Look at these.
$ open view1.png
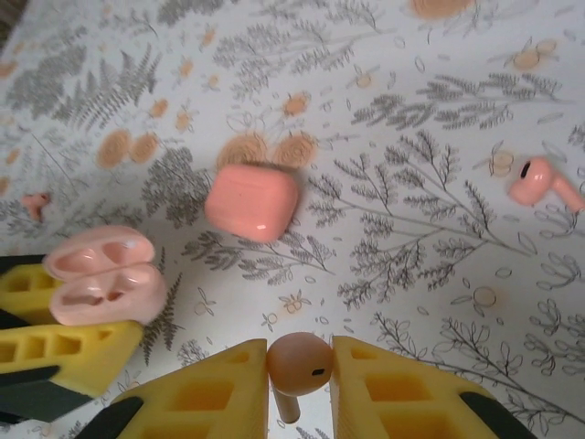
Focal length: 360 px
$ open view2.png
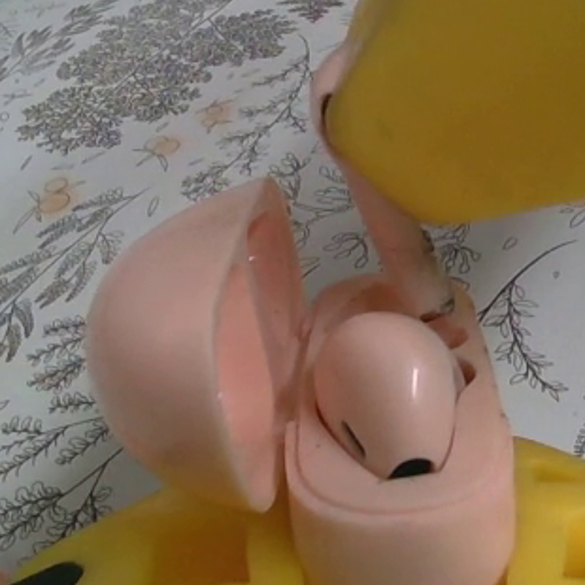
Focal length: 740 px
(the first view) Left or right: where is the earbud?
right
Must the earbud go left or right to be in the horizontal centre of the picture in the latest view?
left
